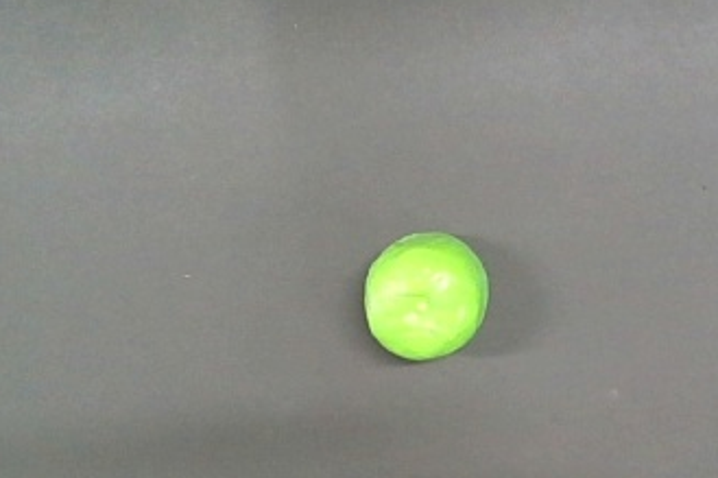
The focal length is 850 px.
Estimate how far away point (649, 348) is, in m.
0.56
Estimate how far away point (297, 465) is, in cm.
58.1
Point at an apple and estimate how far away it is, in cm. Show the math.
Pixel: (426, 295)
Edges: (426, 234), (426, 361)
Apparent size = 361 - 234 = 127 px
Actual size ≈ 7.5 cm
Distance from the camera = focal length * actual size / apparent size = 850 * 7.5 / 127 = 50.2 cm
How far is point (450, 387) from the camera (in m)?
0.57
